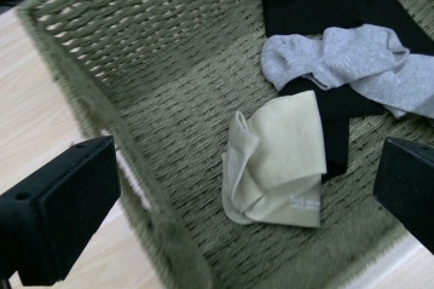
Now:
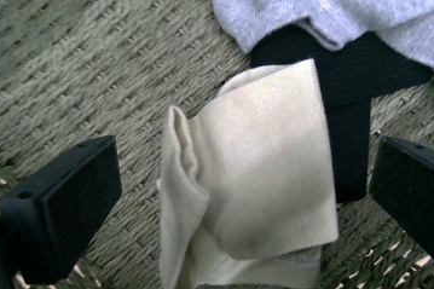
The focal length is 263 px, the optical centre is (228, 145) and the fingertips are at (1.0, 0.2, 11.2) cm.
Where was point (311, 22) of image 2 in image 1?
[313, 75]
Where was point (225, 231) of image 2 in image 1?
[263, 171]
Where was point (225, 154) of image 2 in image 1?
[266, 132]
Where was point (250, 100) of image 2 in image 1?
[281, 107]
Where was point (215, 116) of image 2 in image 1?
[262, 114]
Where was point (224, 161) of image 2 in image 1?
[265, 135]
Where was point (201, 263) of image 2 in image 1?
[247, 197]
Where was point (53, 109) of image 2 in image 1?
[167, 112]
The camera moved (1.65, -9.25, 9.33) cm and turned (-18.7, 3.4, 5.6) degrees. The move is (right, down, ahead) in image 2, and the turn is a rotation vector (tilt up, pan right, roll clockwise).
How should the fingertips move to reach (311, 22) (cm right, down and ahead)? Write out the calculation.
Same point in image 1: (313, 75)
Lens distortion: small
Corrected for the turn = (313, 75) rotated by (18.7, -3.4, -5.6) degrees = (296, -36)
Disparity in y = -36 − 22 = -58 px
Pixels from centre = -36 − 145 = -181 px
Depth = (focal length × move down − pixels from centre × move ahead) ÷ disparity = (263 × (-9.25) − (-181) × 9.33) ÷ (-58) = (-2432.75 − (-1688.73)) ÷ (-58) = -744.02 ÷ (-58) = 12.8 cm
Right of the camera = (x − centre x) × depth ÷ focal length = (311 − 228) × 12.8 ÷ 263 = 4.0 cm
Down from the camera = (y − centre y) × depth ÷ focal length = (22 − 145) × 12.8 ÷ 263 = -6.0 cm
From the fingertips = (right, down, depth) − fingertips = (4.0, -6.0, 12.8) − (1.0, 0.2, 11.2) = (3.0, -6.2, 1.6) cm
Between the fingers? no
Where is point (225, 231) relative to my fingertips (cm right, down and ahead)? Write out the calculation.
Same point in image 1: (263, 171)
Lens distortion: small
Corrected for the turn = (263, 171) rotated by (18.7, -3.4, -5.6) degrees = (246, 81)
Disparity in y = 81 − 231 = -150 px
Pixels from centre = 81 − 145 = -64 px
Depth = (focal length × move down − pixels from centre × move ahead) ÷ disparity = (263 × (-9.25) − (-64) × 9.33) ÷ (-150) = (-2432.75 − (-597.12)) ÷ (-150) = -1835.63 ÷ (-150) = 12.2 cm
Right of the camera = (x − centre x) × depth ÷ focal length = (225 − 228) × 12.2 ÷ 263 = -0.1 cm
Down from the camera = (y − centre y) × depth ÷ focal length = (231 − 145) × 12.2 ÷ 263 = 4.0 cm
From the fingertips = (right, down, depth) − fingertips = (-0.1, 4.0, 12.2) − (1.0, 0.2, 11.2) = (-1.1, 3.8, 1.0) cm
Between the fingers? no
